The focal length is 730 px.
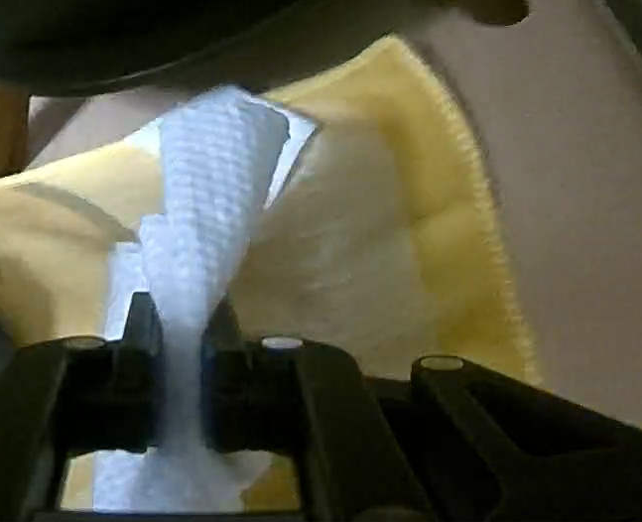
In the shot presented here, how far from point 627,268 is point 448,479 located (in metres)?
0.130

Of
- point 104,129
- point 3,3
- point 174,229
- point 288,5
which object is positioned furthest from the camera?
point 104,129

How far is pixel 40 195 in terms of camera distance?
0.259 m

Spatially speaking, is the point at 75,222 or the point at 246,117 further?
the point at 75,222

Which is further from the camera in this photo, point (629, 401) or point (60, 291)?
point (60, 291)

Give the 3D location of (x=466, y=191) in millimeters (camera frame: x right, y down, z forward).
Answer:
(43, -19, 213)

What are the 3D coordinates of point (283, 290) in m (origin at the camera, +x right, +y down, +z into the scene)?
(-0.011, 0.008, 0.214)

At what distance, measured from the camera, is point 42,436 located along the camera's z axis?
7.3 centimetres

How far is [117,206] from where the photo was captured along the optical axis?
0.245m

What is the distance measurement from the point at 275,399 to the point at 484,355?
0.103 metres

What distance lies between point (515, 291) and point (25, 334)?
15.2cm

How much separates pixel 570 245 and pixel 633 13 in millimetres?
67

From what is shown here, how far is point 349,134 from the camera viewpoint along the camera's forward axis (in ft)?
0.766

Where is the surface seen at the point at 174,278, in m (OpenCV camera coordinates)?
(-0.028, 0.003, 0.139)

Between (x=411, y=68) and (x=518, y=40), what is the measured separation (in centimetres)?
4.0

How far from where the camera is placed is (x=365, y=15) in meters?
0.255

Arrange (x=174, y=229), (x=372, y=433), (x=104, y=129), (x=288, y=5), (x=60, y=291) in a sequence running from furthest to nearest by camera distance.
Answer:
(x=104, y=129) → (x=60, y=291) → (x=288, y=5) → (x=174, y=229) → (x=372, y=433)

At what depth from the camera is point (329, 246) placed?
0.218 metres

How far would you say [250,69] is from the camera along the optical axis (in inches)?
10.03

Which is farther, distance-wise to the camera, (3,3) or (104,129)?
(104,129)

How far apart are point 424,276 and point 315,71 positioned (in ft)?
0.283

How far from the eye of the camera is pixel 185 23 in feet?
0.628

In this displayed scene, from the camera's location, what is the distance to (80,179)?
0.256 m
